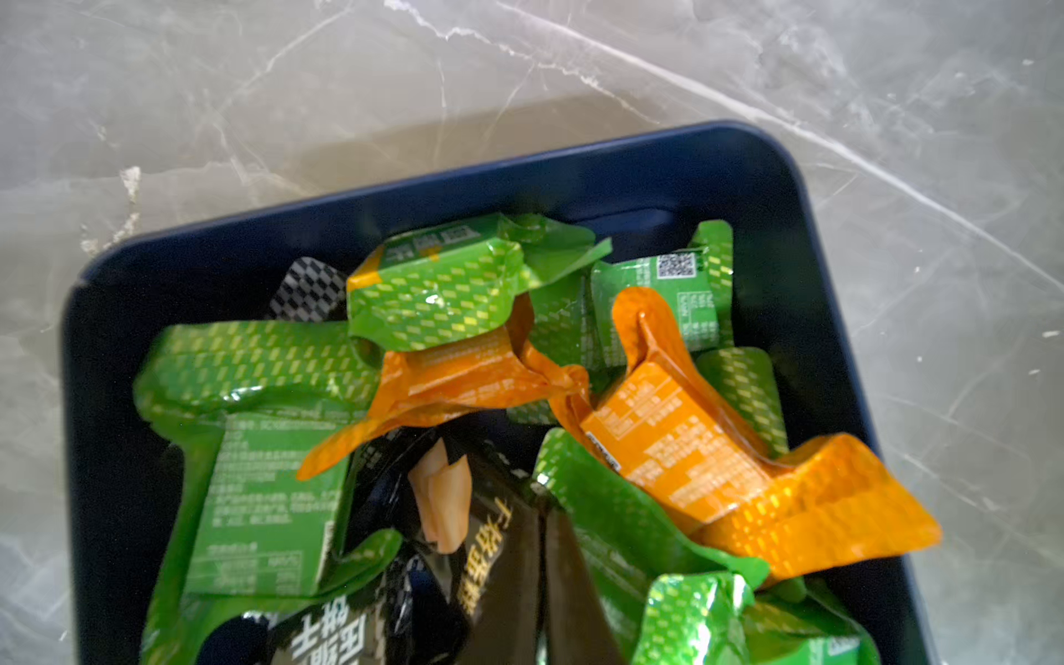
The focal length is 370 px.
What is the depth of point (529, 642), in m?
0.06
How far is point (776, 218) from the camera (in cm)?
10.9
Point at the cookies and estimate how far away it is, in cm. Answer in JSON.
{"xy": [449, 288], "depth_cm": 10.0}
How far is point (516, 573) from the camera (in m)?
0.07
